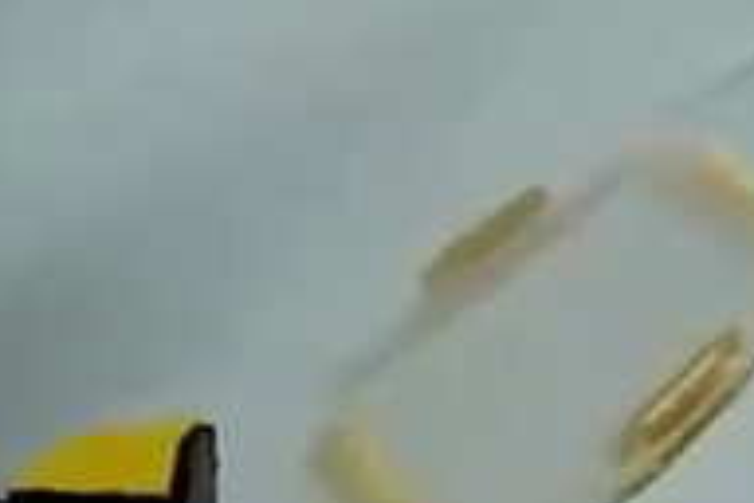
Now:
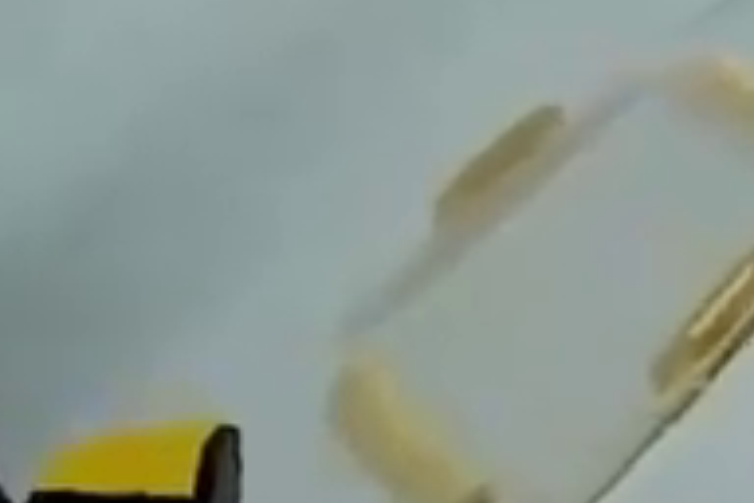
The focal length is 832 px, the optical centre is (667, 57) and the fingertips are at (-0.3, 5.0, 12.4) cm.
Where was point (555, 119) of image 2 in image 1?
[541, 203]
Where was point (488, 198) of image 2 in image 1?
[473, 275]
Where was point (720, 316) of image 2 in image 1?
[680, 401]
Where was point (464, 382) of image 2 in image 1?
[439, 444]
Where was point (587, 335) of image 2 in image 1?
[553, 411]
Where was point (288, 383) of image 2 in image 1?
[274, 424]
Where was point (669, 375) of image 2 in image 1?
[628, 452]
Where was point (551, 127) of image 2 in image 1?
[537, 210]
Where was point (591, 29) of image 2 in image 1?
[586, 113]
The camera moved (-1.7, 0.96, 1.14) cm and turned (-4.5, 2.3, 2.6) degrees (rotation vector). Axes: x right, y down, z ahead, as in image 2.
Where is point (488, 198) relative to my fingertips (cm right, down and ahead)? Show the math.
In image 1: (473, 275)
Lens distortion: too large to triangulate
Estimated depth: about 30.8 cm
Right of the camera: about -6.8 cm
Down from the camera: about 5.4 cm
From the fingertips = (right, down, depth) - fingertips = (-6.8, 5.4, 30.8) - (-0.3, 5.0, 12.4) = (-6.5, 0.4, 18.4) cm
Would closing now pinch that exact spot? no
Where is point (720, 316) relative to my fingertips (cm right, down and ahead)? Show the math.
In image 1: (680, 401)
Lens distortion: large, but it mostly cancels out here
Without the rotation = (680, 401) rotated by (4.5, -2.3, -2.6) degrees = (660, 327)
Disparity in x = 660 - 720 = -60 px
Pixels from centre = 660 - 667 = -7 px
Depth = (focal length * move right - pixels from centre * move ahead) / disparity = (832 * (-1.7) - (-7) * 1.14) / (-60) = (-1414.4 - (-7.98)) / (-60) = -1406.42 / (-60) = 23.4 cm
Right of the camera: about 1.5 cm
Down from the camera: about 7.5 cm
From the fingertips = (right, down, depth) - fingertips = (1.5, 7.5, 23.4) - (-0.3, 5.0, 12.4) = (1.8, 2.5, 11.0) cm
Would closing now pinch that exact spot? no
